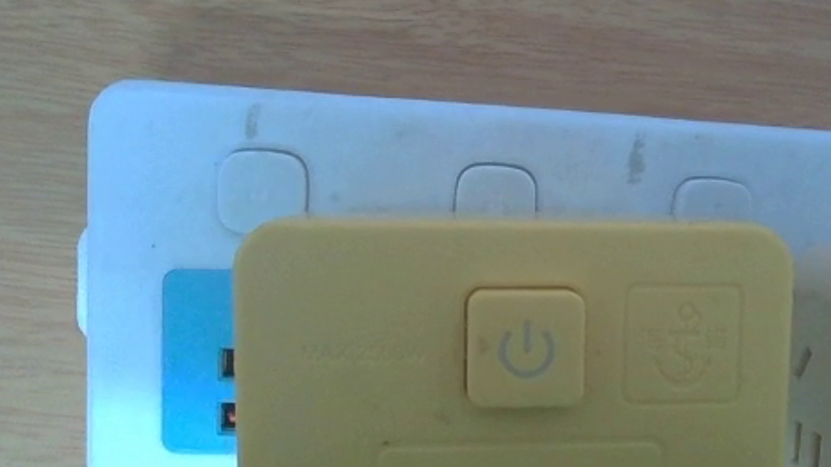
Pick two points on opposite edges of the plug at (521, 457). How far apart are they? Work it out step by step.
Physical size ~ 5.8 cm
Endpoints: (239, 456), (781, 459)
Apparent size = sqrt((781 - 239)**2 + (459 - 456)**2) = 542 px
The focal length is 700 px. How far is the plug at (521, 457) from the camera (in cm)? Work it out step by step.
Depth = focal length * physical size / apparent size = 700 * 5.8 / 542 = 7.5 cm
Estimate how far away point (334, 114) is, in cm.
12.4
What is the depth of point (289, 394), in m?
0.072
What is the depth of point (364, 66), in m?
0.153
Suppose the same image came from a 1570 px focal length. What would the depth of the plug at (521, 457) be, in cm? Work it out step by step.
Depth = focal length * physical size / apparent size = 1570 * 5.8 / 542 = 16.8 cm
